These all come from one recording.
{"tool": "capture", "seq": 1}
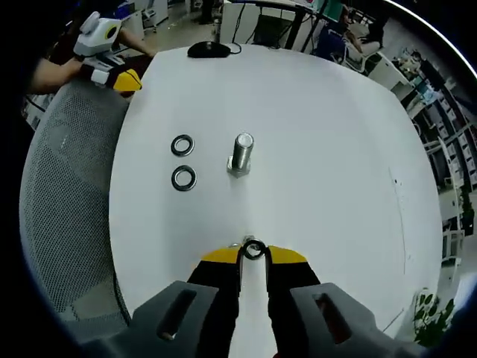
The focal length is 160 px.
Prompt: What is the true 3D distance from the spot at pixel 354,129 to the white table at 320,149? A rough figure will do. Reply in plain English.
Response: Around 14 centimetres, point to point.

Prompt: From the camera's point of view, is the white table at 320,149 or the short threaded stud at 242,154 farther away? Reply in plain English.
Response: Looks like the white table.

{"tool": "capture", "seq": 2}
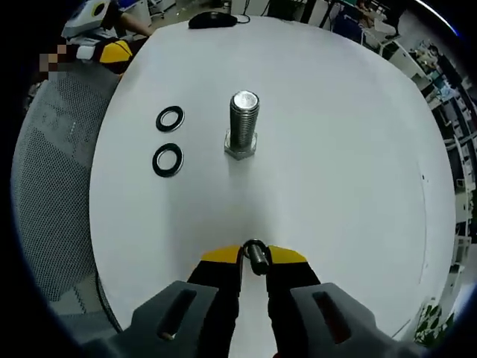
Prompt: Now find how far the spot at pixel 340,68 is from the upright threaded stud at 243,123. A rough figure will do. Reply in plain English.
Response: Close to 29 centimetres.

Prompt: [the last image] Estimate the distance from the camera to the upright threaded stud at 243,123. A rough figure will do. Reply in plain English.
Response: It's 10 centimetres away.

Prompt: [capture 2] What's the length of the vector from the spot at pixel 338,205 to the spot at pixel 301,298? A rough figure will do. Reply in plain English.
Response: I get 13 centimetres.

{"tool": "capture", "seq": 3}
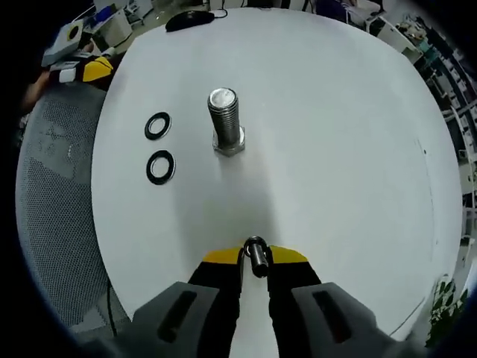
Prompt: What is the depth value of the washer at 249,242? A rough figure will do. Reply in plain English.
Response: Maybe 13 centimetres.

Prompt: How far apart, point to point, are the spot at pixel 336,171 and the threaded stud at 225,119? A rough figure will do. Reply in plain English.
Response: Estimated: 12 centimetres.

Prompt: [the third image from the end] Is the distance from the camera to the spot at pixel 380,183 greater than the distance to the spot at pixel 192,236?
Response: Yes.

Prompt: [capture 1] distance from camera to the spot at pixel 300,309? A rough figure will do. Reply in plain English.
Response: 4 centimetres.

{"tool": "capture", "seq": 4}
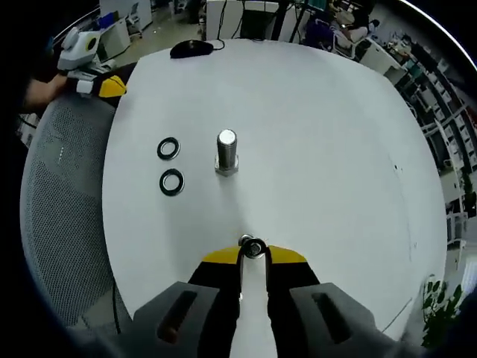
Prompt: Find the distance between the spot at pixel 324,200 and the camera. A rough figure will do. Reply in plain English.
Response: I'd estimate 21 centimetres.

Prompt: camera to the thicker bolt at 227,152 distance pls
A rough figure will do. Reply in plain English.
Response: Estimated at 15 centimetres.

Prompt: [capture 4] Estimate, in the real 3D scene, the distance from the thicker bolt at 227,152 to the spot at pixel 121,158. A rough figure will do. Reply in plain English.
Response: 18 centimetres or so.

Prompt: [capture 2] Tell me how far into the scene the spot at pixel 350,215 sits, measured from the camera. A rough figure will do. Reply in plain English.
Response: That's 15 centimetres.

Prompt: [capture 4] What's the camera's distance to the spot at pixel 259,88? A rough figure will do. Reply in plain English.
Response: Depth: 26 centimetres.

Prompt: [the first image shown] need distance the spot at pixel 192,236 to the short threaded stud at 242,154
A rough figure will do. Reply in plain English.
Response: About 12 centimetres.

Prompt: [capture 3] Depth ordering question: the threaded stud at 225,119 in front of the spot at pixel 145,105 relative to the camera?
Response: Yes.

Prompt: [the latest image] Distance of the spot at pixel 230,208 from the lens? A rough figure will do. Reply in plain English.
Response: The spot at pixel 230,208 sits about 19 centimetres away.

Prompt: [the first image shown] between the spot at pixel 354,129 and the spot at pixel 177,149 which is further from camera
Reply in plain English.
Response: Farther: the spot at pixel 354,129

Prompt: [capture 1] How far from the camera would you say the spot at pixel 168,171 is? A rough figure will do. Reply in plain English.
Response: Roughly 20 centimetres from the viewpoint.

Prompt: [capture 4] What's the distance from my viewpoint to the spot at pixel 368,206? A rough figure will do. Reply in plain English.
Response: It's roughly 21 centimetres from the lens.

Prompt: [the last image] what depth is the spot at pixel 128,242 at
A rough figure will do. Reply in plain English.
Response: It's 15 centimetres away.

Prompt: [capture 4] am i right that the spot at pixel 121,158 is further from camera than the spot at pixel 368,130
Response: No.

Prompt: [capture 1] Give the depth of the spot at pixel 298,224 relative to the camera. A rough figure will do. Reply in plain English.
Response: 20 centimetres or so.

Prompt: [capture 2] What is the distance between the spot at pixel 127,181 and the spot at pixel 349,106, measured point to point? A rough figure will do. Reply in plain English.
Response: The distance is about 31 centimetres.

